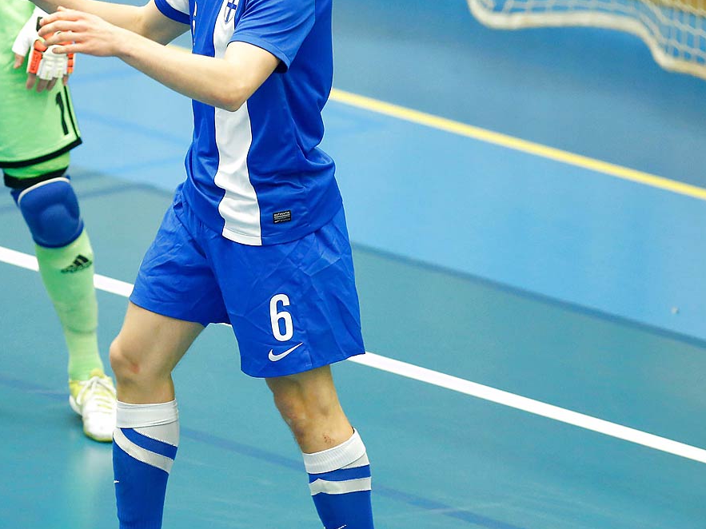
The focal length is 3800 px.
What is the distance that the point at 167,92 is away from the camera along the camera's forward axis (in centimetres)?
2136

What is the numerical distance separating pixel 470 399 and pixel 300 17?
15.3 ft

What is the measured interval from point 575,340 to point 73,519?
12.5ft

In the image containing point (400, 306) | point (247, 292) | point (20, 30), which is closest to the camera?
point (247, 292)

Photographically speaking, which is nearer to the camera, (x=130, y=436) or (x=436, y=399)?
(x=130, y=436)

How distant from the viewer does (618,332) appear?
1543cm

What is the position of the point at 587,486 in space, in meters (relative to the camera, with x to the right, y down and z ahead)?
(0.77, 0.73, 12.60)

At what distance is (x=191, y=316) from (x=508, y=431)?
3.37 meters

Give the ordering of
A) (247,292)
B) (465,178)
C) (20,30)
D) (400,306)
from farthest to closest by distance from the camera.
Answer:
(465,178) > (400,306) > (20,30) > (247,292)

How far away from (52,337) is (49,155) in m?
2.13

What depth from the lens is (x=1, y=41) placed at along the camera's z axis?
12.7 metres

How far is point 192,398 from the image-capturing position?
13.9 m

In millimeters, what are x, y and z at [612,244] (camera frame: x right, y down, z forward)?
(1188, -90, 17402)

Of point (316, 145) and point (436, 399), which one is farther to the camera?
point (436, 399)

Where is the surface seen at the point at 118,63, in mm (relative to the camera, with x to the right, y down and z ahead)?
(-1393, -1196, 22545)

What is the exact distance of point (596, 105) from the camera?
21458mm

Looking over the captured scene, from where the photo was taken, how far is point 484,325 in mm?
15420

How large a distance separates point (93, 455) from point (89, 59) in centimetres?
976

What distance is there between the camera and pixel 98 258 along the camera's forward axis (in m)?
16.5

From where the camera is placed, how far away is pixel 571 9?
24666 millimetres

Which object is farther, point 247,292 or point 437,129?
point 437,129

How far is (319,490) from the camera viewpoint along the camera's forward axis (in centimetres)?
1016

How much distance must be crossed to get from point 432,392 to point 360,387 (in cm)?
28
